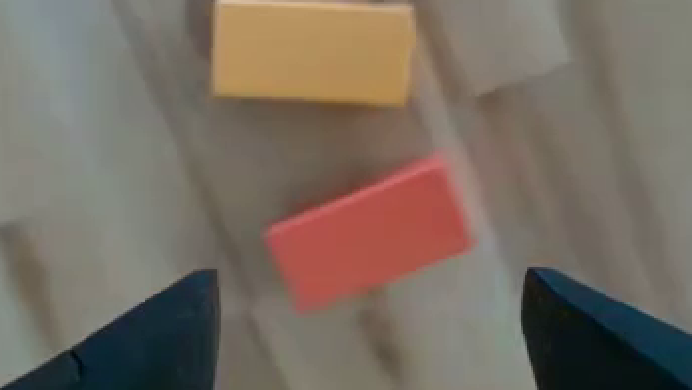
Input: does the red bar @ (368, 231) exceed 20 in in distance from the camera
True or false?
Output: False
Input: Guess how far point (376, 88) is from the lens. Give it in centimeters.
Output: I'd estimate 19.4 cm.
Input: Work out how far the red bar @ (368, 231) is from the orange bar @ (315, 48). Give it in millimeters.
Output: Estimated: 58 mm.
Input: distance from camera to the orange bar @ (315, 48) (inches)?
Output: Close to 7.6 in.
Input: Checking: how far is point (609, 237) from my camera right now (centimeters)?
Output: About 22.6 cm.
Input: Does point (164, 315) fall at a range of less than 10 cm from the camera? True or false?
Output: True
